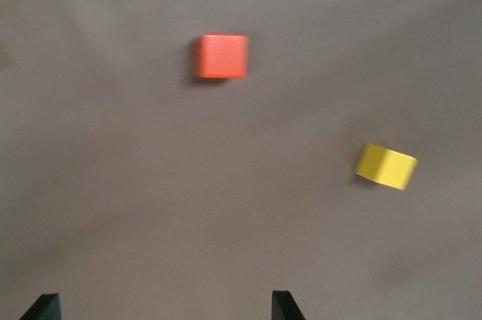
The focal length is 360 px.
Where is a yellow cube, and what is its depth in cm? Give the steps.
Location: (386, 166)
Endpoints: (379, 184), (390, 150)
Span in the image = sqrt((390 - 379)**2 + (184 - 150)**2) = 36 px
Physical span ~ 5.0 cm
Distance = focal length * physical span / span in the image = 360 * 5.0 / 36 = 50.0 cm
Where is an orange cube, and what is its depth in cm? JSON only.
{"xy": [222, 55], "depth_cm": 42.0}
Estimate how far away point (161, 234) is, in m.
0.505
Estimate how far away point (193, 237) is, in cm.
51.7
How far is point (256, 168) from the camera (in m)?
0.510
